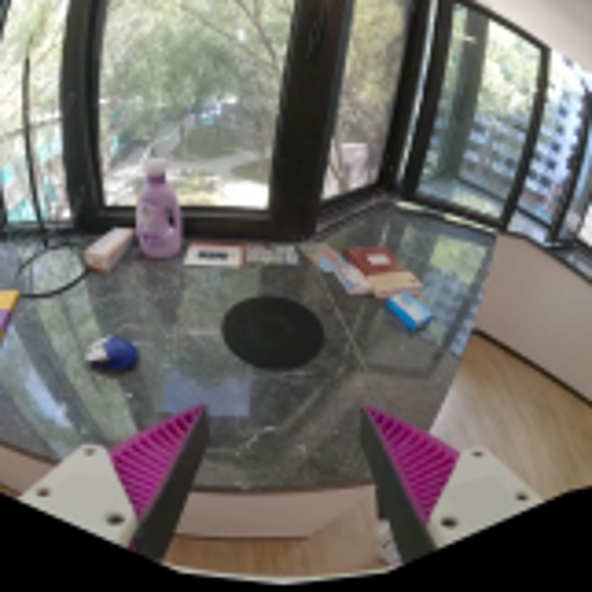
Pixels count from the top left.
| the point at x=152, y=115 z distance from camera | 72 cm. |
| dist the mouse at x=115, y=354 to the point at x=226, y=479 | 30 cm. |
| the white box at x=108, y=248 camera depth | 75 cm. |
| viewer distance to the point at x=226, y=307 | 72 cm. |
